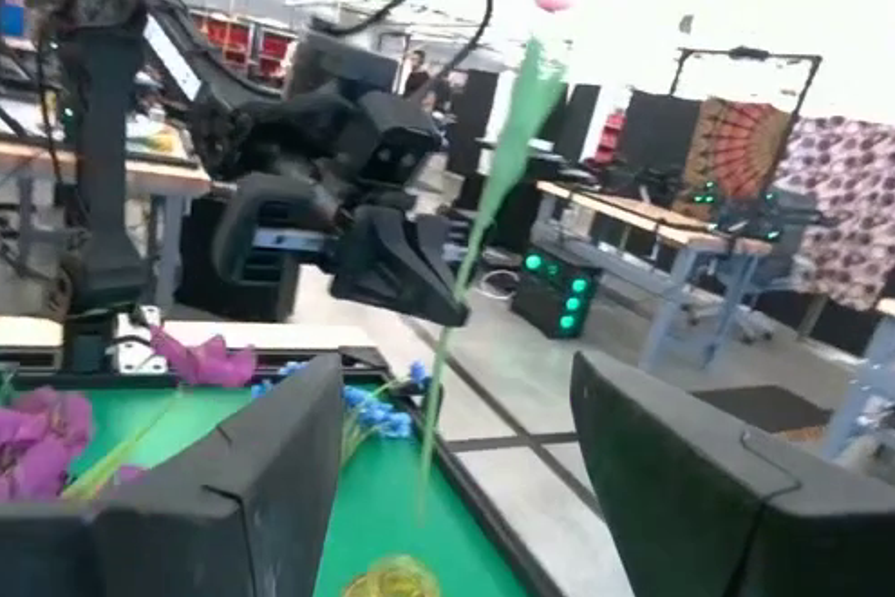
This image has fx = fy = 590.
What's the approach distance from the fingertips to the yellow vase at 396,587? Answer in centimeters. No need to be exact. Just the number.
18
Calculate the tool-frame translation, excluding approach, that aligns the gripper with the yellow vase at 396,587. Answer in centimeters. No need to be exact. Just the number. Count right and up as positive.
(-1, -25)
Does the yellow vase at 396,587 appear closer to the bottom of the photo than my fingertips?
yes
